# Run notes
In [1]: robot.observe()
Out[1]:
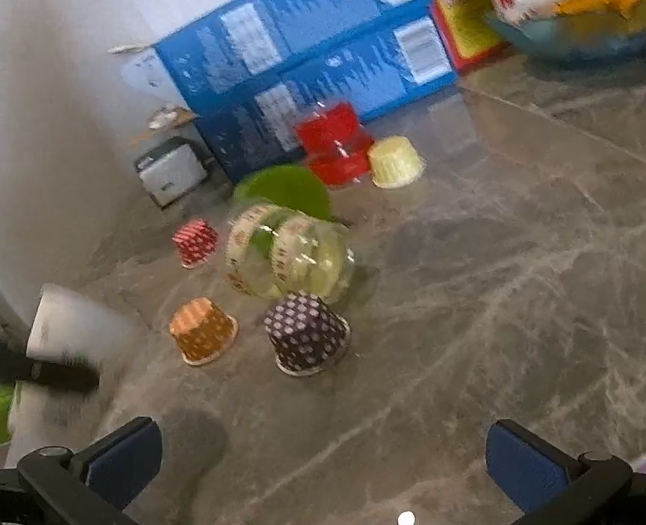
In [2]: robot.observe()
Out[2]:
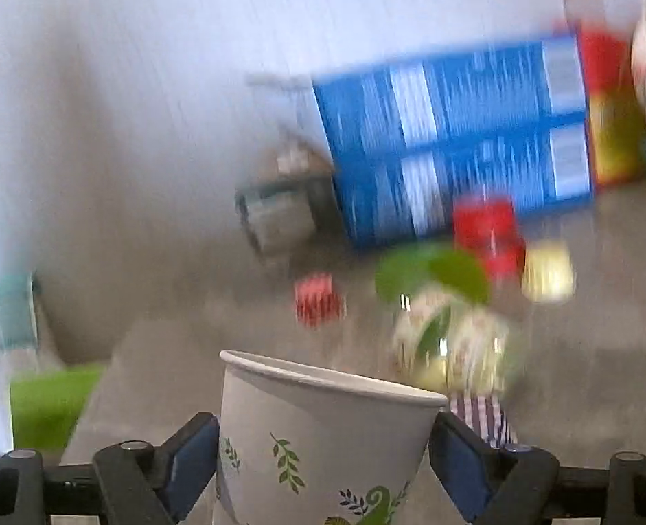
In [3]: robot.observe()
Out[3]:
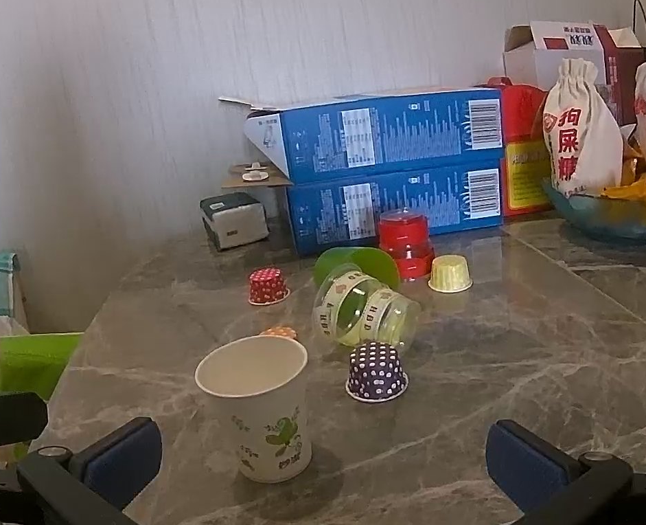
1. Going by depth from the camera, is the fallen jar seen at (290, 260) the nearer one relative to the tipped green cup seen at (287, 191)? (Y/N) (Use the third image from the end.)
Y
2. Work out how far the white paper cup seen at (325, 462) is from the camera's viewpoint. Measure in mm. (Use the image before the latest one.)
106 millimeters from the camera.
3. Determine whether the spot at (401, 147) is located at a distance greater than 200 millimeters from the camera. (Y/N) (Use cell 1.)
Y
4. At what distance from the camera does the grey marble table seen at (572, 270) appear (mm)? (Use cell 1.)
The grey marble table seen at (572, 270) sits about 269 millimeters away.
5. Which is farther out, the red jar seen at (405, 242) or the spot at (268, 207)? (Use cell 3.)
The spot at (268, 207).
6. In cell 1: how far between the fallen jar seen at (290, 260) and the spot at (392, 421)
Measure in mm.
Around 127 millimeters, point to point.
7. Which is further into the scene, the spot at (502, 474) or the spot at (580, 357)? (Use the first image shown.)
The spot at (580, 357) is deeper.
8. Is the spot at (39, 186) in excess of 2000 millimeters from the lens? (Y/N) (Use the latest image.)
N
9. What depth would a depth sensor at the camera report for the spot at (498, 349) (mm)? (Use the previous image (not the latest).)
That's 299 millimeters.
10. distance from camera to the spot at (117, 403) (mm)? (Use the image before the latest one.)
It's roughly 448 millimeters from the lens.
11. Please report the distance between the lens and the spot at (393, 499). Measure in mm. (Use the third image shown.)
291 millimeters, roughly.
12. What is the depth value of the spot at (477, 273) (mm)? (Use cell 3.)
About 595 millimeters from the camera.
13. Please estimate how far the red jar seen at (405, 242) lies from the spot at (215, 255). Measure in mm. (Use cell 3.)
My estimate is 349 millimeters.
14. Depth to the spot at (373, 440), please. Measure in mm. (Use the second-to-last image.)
108 millimeters, roughly.
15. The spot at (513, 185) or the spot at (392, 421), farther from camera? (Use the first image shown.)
The spot at (513, 185), by depth.
